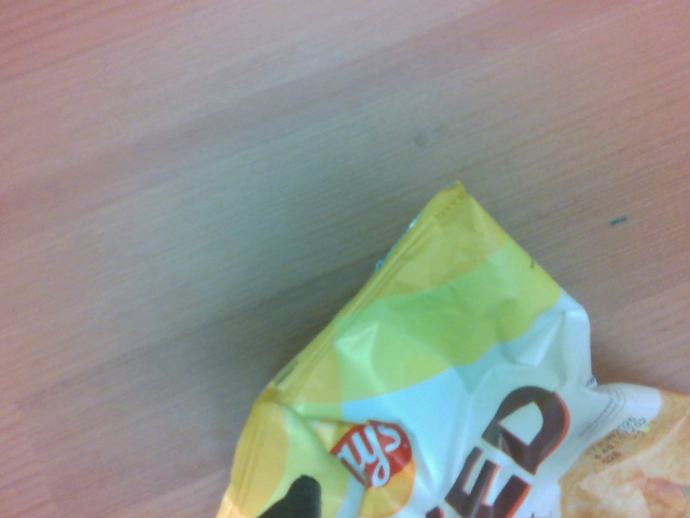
- What's the depth to pixel <176, 216> in m?
- 0.176 metres.
- How far does the camera sit from pixel <329, 297> in m?
- 0.177 metres.
- Depth reading at pixel <160, 24> in m?
- 0.177 metres.
- what is distance of pixel <328, 229> to the camera
(in m)
- 0.178 metres.
